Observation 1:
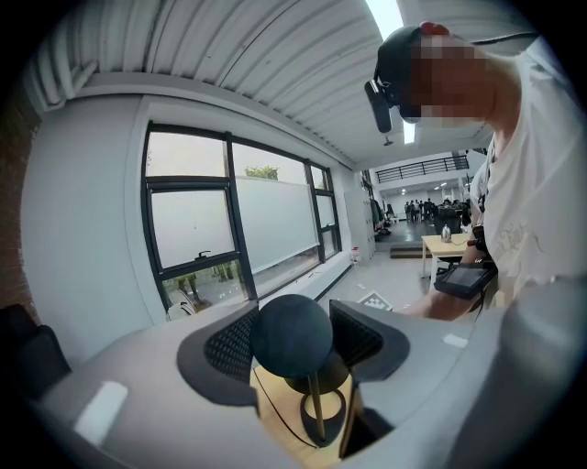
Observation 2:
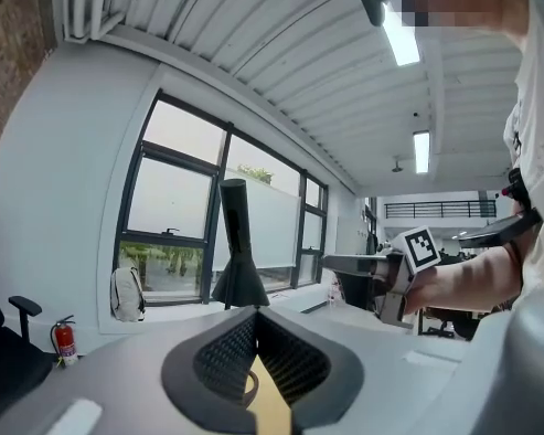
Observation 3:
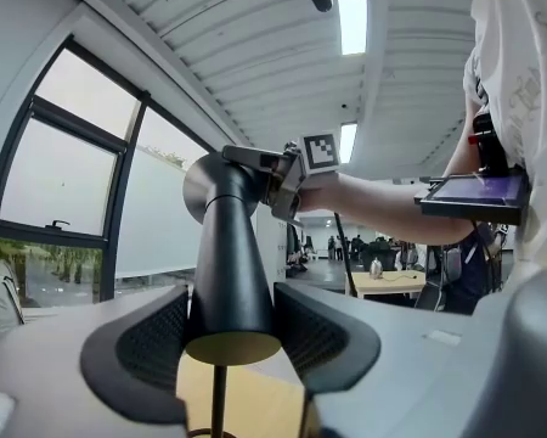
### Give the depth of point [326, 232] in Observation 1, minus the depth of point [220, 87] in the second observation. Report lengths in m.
1.68 m

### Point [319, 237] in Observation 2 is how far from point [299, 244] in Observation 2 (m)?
0.79 m

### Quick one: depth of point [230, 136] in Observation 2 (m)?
1.92 m

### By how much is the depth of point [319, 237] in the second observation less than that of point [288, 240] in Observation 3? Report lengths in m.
1.31 m

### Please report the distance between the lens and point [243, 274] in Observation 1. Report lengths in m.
1.53 m

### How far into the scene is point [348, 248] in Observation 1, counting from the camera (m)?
3.28 m

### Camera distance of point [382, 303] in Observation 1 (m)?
0.27 m

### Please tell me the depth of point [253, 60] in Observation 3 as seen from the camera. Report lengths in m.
1.45 m

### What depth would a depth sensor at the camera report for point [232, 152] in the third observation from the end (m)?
1.47 m

